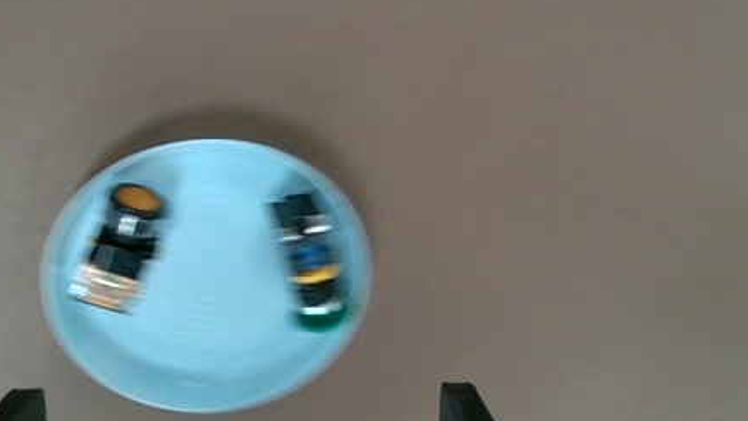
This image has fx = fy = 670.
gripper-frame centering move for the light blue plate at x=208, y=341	41 millimeters to the left; 84 millimeters down
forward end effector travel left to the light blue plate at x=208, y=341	252 millimeters
